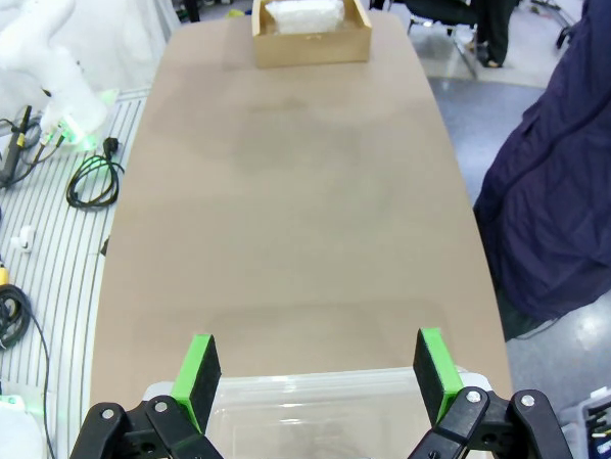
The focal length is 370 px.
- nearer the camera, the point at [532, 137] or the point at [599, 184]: point at [599, 184]
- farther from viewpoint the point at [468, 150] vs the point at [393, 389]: point at [468, 150]
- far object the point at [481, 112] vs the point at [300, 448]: point at [481, 112]
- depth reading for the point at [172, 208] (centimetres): 58.6
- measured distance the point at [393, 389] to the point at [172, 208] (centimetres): 43.7
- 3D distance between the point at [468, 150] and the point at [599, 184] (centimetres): 151.5
